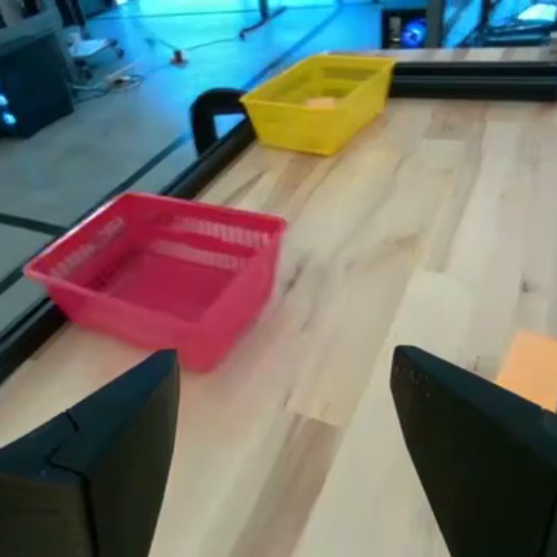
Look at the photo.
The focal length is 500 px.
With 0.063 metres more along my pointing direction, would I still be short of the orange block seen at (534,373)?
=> Yes
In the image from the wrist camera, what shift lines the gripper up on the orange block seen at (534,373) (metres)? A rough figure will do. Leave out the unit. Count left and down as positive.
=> -0.14, 0.07
